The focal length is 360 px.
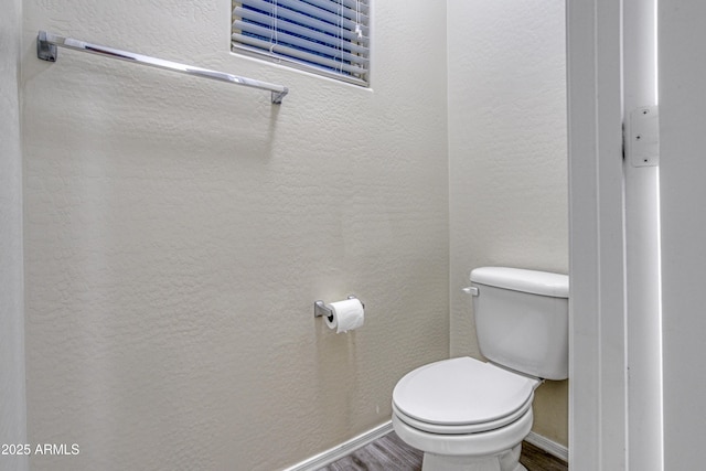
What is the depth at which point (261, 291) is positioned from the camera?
1300 millimetres

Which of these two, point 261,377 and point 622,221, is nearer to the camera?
point 622,221

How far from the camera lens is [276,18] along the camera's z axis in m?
1.34

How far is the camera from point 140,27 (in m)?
1.08

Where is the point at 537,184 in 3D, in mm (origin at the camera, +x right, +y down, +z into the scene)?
(776, -213, 1497)

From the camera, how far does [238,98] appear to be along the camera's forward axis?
1.25 metres

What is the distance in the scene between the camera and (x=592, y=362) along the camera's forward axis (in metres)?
0.54

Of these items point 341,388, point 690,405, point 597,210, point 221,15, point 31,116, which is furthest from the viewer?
point 341,388

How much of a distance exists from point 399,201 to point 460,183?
0.37 meters

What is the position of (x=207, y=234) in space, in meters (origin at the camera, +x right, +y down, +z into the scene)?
(-0.49, 0.00, 1.19)

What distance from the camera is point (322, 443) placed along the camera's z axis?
145 cm

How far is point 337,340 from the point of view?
1483 mm

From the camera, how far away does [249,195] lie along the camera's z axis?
1.27m

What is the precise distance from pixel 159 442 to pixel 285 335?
501mm

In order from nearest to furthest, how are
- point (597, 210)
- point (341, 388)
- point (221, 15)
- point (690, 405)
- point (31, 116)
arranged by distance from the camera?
point (690, 405) → point (597, 210) → point (31, 116) → point (221, 15) → point (341, 388)

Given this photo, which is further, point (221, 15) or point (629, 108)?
point (221, 15)

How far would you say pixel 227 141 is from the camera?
1228 mm

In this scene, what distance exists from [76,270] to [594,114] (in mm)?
1260

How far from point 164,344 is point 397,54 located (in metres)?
1.52

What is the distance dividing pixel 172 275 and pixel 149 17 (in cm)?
80

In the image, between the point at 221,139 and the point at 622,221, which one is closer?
the point at 622,221

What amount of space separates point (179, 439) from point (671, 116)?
4.73ft

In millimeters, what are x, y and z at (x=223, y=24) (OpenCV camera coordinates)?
(-442, -719, 1216)
